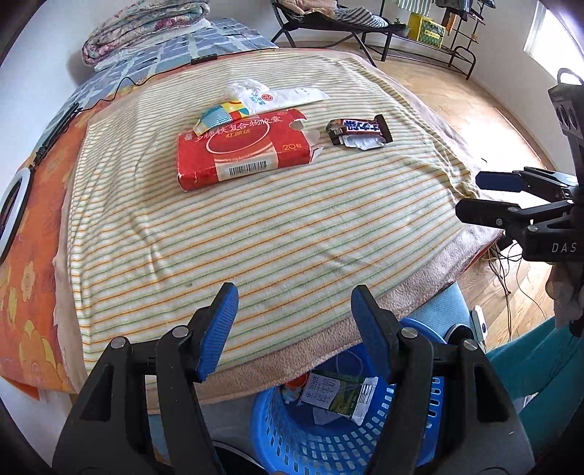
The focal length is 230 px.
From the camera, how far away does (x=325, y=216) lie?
20.2 centimetres

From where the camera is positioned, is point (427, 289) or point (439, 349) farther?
point (427, 289)

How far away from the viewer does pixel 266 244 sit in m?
0.19

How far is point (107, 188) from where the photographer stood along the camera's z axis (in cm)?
20.0

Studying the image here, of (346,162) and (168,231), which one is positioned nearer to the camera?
(168,231)

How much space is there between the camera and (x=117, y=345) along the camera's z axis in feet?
0.19

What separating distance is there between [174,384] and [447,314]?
24.00 inches

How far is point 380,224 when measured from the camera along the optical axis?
0.662 feet

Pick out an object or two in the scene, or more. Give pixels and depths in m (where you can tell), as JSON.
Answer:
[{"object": "red box", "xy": [242, 154], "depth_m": 0.202}, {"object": "green carton", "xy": [337, 396], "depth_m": 0.315}, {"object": "small colourful wrapper", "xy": [218, 117], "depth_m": 0.220}, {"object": "blue basket", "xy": [328, 434]}]

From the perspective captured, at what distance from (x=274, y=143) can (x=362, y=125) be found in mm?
117

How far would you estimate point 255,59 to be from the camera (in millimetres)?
352

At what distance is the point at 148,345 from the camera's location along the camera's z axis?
0.218 feet

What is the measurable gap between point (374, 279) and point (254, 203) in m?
0.12

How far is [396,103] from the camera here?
1.073ft

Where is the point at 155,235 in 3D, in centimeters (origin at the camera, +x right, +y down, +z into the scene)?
(-12.7, 0.4, 17.9)

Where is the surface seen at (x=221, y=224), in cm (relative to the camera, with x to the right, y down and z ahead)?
(-6.3, -0.6, 18.9)

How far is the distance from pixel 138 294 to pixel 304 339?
145 millimetres

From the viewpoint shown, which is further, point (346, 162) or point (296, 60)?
point (296, 60)
